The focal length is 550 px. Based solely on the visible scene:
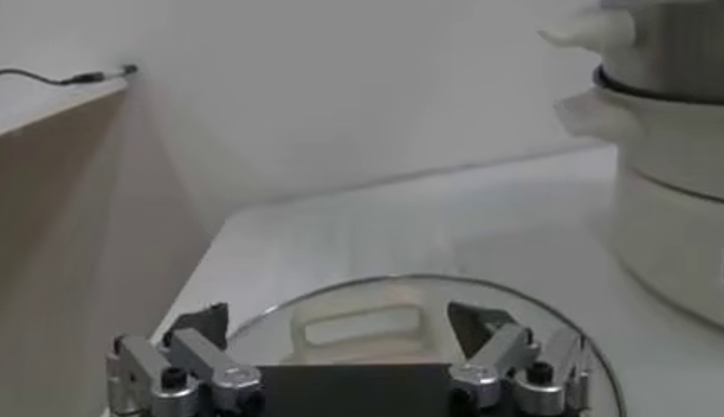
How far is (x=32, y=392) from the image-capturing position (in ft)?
2.864

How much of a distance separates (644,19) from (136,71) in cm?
58.6

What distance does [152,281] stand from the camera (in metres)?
0.794

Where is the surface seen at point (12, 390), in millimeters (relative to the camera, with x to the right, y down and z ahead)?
(-581, 303, 874)

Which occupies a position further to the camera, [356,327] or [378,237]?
[378,237]

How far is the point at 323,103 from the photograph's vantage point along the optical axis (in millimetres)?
702

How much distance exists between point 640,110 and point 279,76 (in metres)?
0.450

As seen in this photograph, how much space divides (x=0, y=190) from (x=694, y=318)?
829mm

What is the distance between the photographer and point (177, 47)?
679 millimetres

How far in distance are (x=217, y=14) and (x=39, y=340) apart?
585 millimetres

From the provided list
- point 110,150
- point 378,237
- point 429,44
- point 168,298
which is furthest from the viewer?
point 168,298

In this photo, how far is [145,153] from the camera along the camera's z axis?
0.728 metres

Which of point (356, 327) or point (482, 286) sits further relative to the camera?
point (482, 286)

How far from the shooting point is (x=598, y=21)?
0.353m

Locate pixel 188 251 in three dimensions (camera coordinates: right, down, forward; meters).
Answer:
(-0.249, 0.061, 0.775)

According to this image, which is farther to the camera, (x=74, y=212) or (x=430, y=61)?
(x=74, y=212)

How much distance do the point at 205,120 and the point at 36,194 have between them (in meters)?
0.281

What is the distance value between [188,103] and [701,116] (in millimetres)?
575

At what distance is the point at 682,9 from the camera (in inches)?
12.01

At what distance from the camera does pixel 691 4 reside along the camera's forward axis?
30.0 centimetres

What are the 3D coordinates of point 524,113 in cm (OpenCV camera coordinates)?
(20.0, -11.9, 70.3)

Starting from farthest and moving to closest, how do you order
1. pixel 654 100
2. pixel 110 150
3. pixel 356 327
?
1. pixel 110 150
2. pixel 356 327
3. pixel 654 100

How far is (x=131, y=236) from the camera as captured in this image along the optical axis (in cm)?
76.9
